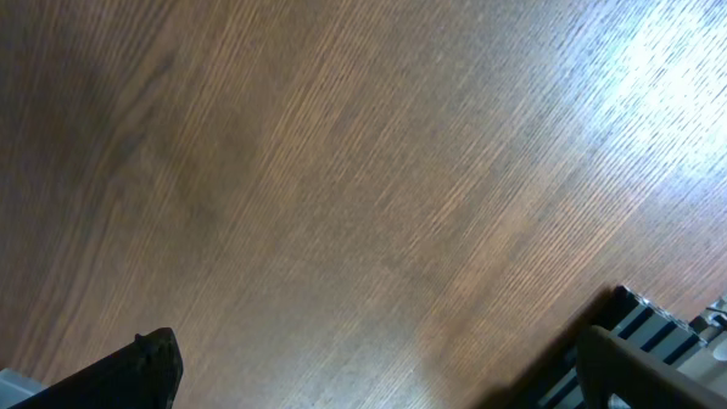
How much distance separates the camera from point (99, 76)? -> I'd say 236 millimetres.
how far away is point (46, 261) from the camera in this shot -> Its depth is about 286 millimetres.
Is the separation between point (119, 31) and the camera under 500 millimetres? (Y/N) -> Y.
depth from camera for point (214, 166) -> It's 253 millimetres away.
